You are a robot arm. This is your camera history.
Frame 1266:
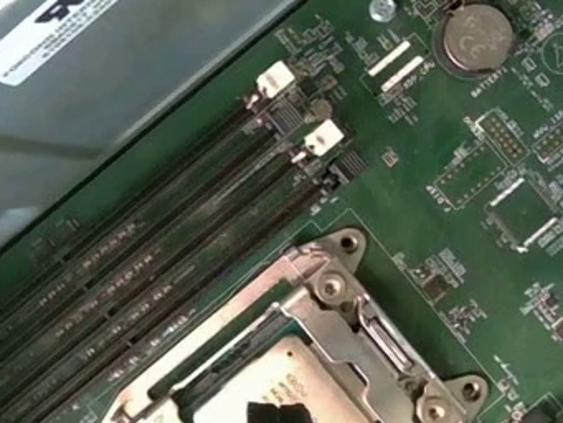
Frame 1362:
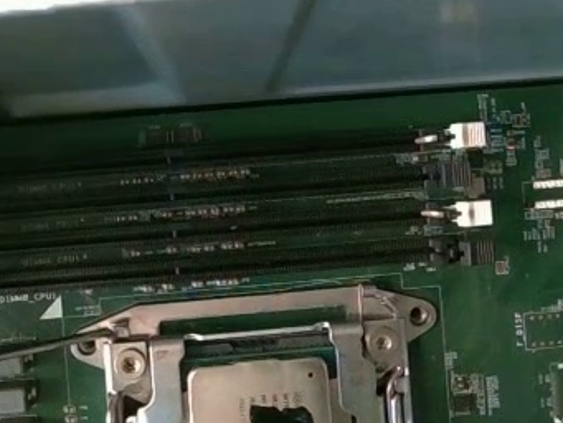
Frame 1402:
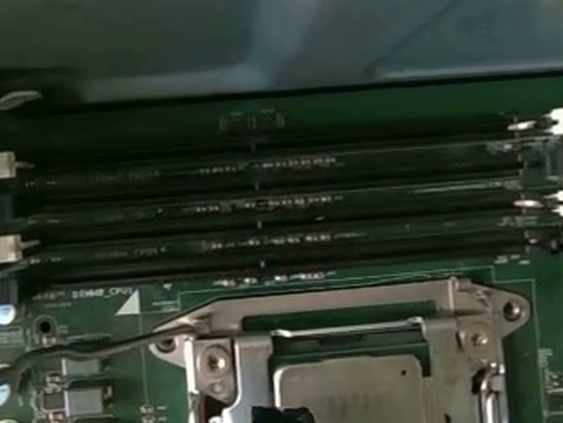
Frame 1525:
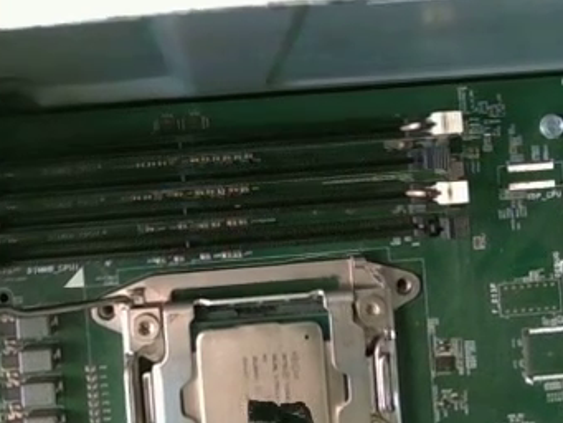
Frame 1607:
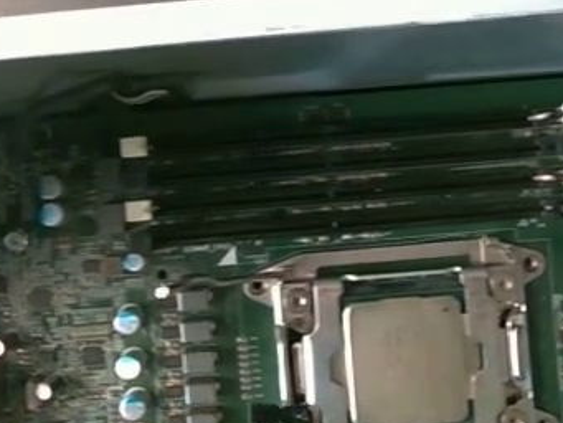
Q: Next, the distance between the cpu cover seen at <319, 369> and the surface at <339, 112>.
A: 8.6 cm.
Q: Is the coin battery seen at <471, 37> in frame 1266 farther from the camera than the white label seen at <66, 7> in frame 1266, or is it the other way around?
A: The coin battery.
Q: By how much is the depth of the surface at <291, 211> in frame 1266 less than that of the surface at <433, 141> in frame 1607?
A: 3.5 cm.
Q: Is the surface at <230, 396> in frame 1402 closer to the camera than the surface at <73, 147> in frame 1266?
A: No.
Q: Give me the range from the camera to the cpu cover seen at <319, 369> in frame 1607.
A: 22.1 cm.
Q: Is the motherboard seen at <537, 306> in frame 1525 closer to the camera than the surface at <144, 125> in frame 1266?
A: No.
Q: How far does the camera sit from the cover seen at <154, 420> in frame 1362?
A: 17.8 cm.
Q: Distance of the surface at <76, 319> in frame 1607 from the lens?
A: 22.4 cm.
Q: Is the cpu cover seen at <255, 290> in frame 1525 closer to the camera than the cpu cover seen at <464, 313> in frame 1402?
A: No.
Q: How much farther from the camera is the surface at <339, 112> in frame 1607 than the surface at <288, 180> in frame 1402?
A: 4.9 cm.
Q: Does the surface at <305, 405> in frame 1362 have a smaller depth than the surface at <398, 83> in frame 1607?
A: Yes.
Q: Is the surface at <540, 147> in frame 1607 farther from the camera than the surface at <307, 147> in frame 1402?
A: Yes.
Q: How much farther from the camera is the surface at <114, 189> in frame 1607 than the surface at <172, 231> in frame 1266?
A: 3.1 cm.
